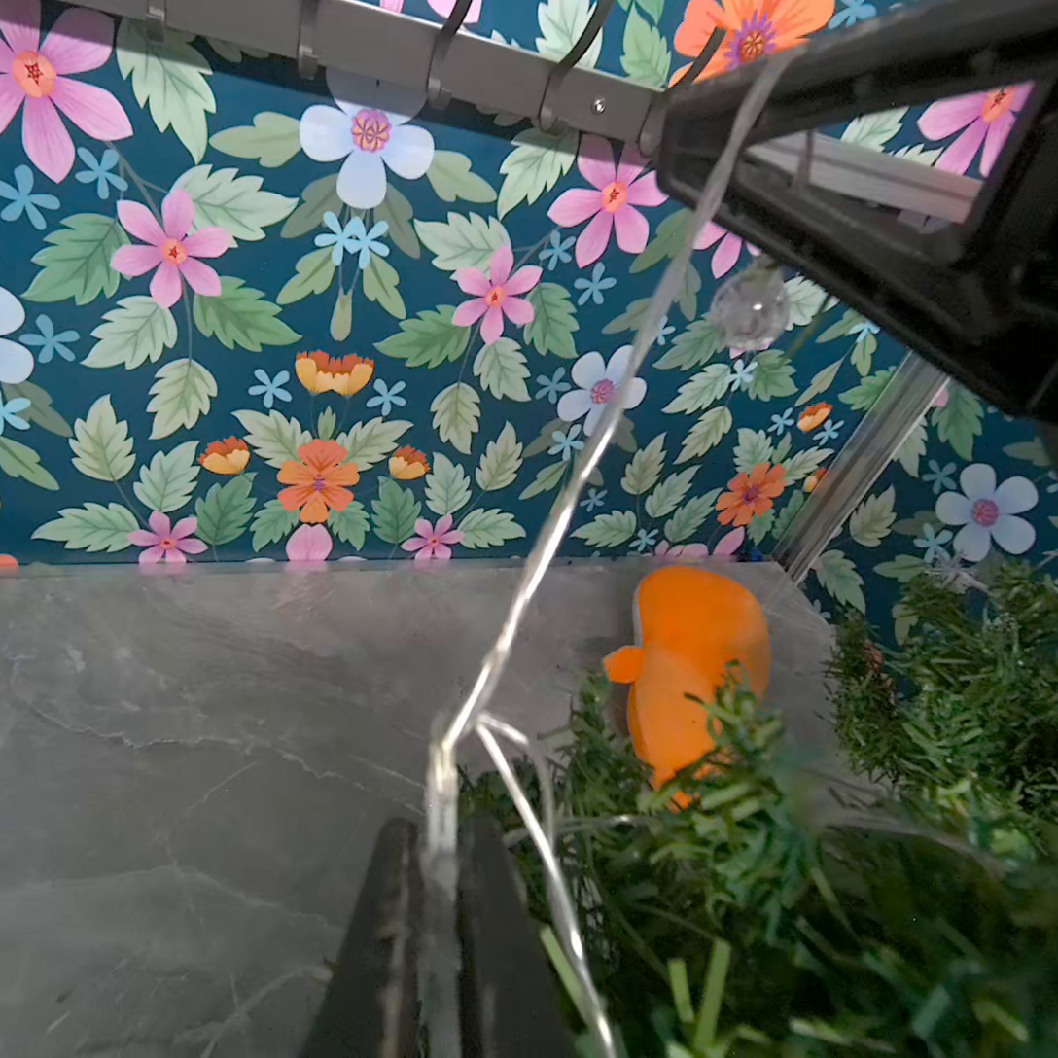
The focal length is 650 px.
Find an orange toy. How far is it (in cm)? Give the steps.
Location: (699, 617)
Edges: (628, 718), (745, 589)
Span in the image = √((745 - 628)² + (718 - 589)²) = 174 px
Physical span ≈ 14.9 cm
Depth = focal length · physical span / span in the image = 650 · 14.9 / 174 = 55.7 cm
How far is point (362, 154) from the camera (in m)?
0.428
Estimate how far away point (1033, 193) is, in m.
0.102
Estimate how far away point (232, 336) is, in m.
0.479
